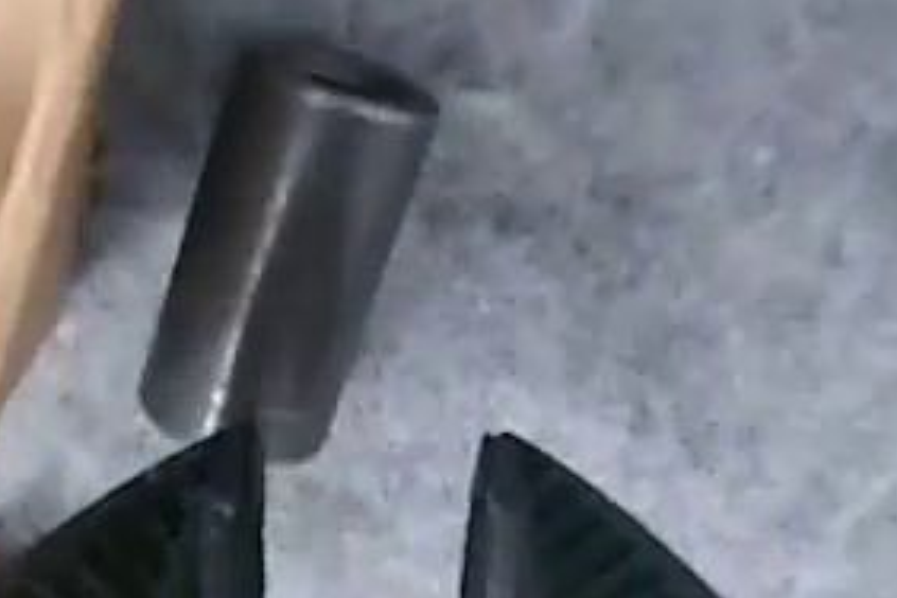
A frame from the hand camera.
Could you tell me how long the bare dark sleeve is in the real world, in cm?
3.6 cm
How wide must the gripper open to fit around the bare dark sleeve, in cm?
1.8 cm
Need depth of the bare dark sleeve from the camera. Report lengths in cm.
12.8 cm
